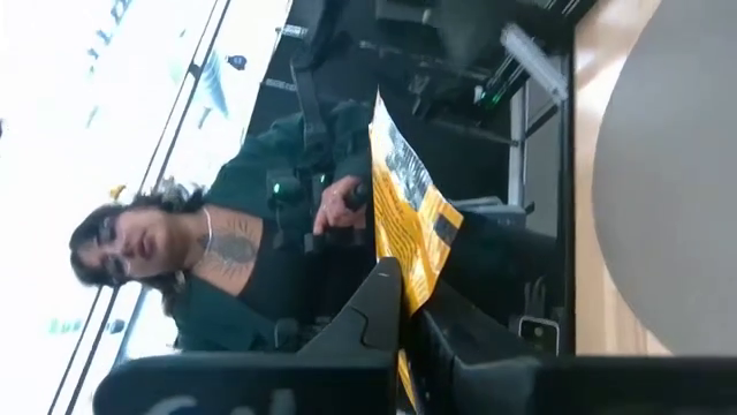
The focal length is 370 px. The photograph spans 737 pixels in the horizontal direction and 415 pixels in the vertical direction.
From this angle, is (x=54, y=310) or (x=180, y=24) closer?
(x=54, y=310)

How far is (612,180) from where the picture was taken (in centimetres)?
38.9

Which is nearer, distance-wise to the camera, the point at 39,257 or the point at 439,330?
the point at 439,330

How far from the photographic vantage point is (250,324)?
603mm

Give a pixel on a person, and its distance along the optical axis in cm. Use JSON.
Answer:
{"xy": [209, 247], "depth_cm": 64.3}

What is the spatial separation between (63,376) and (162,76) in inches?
67.84

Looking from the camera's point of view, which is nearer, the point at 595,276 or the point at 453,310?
the point at 453,310

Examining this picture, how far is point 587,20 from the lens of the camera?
19.41 inches

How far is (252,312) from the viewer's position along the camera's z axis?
0.609 meters

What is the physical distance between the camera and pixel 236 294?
0.619 metres

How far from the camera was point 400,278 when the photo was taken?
85 mm

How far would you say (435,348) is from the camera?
69 mm

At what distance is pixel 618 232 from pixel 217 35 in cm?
267.4

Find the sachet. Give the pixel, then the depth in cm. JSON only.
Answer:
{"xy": [403, 196], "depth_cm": 9.9}

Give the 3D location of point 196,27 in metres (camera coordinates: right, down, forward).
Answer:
(-1.109, -1.164, 2.415)

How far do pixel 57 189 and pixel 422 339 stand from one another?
8.263 feet

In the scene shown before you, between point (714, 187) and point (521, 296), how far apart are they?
221 millimetres

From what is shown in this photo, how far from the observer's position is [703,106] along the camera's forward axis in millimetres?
300

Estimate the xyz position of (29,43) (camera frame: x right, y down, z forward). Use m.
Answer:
(-1.712, -0.828, 1.890)
